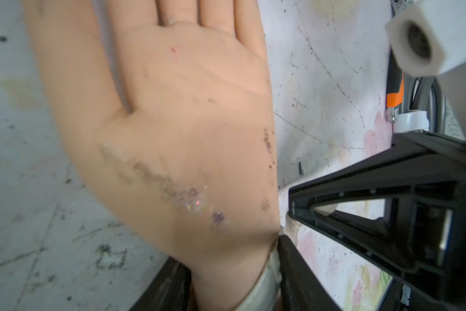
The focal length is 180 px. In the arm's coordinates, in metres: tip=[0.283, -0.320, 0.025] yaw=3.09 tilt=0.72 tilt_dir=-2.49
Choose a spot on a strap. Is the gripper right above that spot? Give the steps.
Strap: pixel (271, 278)
Where the gripper would land: (235, 246)
Offset right in the picture ~ 0.003 m
Offset up in the picture ~ -0.003 m
Picture right, in the arm's axes = (cos(yaw), sin(yaw)) = (cos(3.09), sin(3.09)) = (-0.999, 0.052)
Picture up, in the arm's axes = (-sin(yaw), cos(yaw)) = (-0.052, -0.999)
Move = offset right * picture right + offset up * picture up = 0.003 * (-0.999, 0.052) + (-0.003) * (-0.052, -0.999) = (-0.003, 0.003) m
Goal = tip + move = (0.283, -0.320) + (-0.003, 0.003) = (0.280, -0.317) m
Distance to move = sqrt((-0.003)**2 + 0.003**2) = 0.004 m
Lined up (within 0.02 m)? 0.004 < 0.02, so yes
